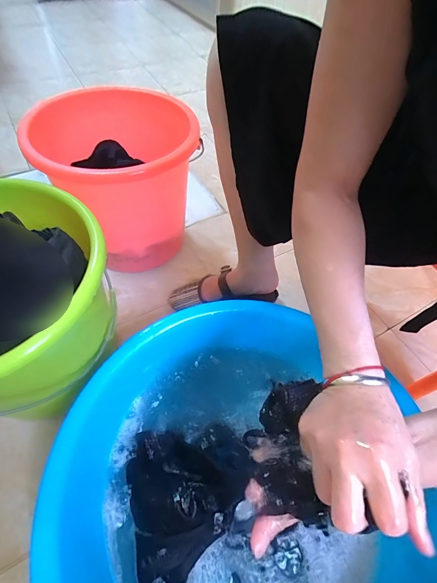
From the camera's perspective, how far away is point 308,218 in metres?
0.313

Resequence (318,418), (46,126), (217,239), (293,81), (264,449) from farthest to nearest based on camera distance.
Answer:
1. (217,239)
2. (46,126)
3. (293,81)
4. (264,449)
5. (318,418)

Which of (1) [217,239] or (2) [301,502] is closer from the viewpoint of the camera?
(2) [301,502]

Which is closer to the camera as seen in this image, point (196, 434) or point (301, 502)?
point (301, 502)

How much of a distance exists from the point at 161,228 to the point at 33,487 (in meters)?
0.499

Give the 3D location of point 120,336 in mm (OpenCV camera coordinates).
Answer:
(-216, 99, 646)

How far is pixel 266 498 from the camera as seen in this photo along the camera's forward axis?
0.877ft

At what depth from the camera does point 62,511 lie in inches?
14.05

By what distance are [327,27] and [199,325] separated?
390 mm

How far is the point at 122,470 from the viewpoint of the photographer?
1.472 feet

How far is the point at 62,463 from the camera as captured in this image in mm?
369

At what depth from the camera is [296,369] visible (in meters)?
0.545

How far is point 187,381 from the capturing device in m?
0.519

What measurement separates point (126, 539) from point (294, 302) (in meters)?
0.553

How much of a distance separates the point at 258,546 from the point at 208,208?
782mm

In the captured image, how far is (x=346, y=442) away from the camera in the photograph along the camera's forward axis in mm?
228

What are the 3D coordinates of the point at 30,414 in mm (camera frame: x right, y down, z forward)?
(-313, 205, 490)

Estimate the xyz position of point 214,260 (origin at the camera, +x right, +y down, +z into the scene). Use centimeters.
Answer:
(-0.9, -7.8, 75.0)

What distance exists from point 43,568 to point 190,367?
0.977ft

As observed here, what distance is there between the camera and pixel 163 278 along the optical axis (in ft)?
2.353

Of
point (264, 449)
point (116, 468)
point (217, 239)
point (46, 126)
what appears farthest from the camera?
point (217, 239)

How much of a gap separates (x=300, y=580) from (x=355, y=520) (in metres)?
0.300
